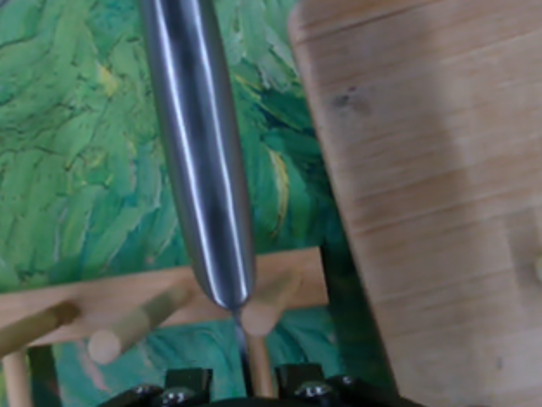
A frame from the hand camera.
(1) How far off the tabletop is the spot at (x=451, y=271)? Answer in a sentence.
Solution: Its height is 0.6 in.
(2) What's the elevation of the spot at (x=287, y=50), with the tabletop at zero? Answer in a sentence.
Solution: It's 0.0 in up.
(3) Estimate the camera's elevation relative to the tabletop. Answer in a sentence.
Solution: The camera is at 12.0 in.
